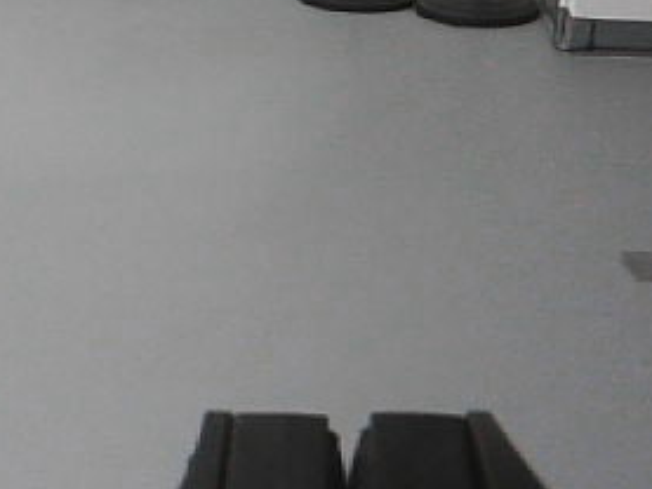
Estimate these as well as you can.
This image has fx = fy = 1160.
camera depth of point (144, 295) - 2.02 m
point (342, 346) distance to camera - 1.89 m
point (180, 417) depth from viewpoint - 1.71 m
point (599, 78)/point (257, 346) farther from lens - point (599, 78)
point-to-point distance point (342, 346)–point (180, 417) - 0.31 m
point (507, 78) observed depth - 3.09 m
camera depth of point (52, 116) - 2.77 m
